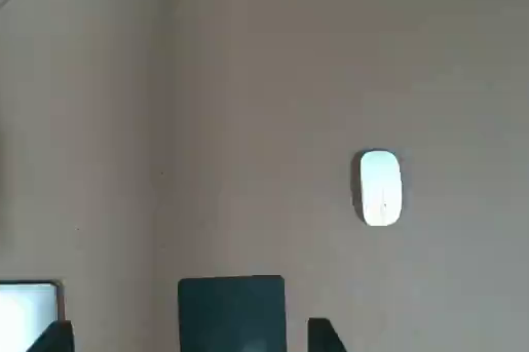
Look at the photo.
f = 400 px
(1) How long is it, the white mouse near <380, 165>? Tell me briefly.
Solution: The longest side of the white mouse near <380, 165> is approximately 11.1 centimeters.
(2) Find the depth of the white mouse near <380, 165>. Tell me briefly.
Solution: The depth of the white mouse near <380, 165> is 59.1 centimeters.
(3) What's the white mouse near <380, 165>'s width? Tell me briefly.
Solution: The white mouse near <380, 165> is roughly 6.1 centimeters across.
